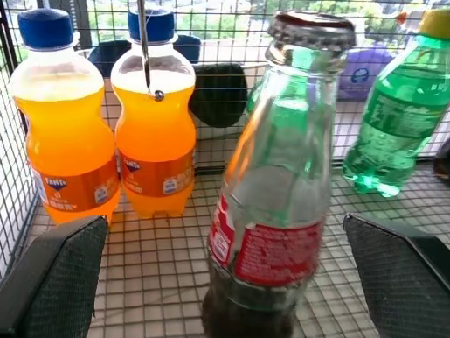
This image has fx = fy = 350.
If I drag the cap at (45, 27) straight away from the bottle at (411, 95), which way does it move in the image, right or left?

left

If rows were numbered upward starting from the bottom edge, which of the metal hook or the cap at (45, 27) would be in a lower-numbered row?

the metal hook

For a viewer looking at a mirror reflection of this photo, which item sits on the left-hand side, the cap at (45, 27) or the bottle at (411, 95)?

the bottle

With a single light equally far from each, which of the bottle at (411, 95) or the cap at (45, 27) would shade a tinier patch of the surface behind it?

the cap

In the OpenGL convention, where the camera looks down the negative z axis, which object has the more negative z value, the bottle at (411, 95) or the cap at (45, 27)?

the bottle

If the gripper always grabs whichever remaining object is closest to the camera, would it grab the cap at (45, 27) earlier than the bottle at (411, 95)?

yes

